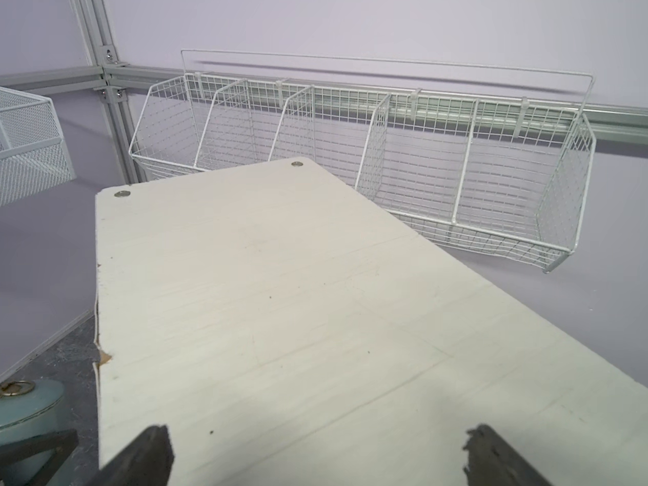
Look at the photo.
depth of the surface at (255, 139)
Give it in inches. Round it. 23
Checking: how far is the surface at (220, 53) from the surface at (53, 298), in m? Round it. 0.51
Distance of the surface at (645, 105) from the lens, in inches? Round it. 15
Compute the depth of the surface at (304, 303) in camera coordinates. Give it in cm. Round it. 18
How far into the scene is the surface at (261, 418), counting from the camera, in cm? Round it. 13
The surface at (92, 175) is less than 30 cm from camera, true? no
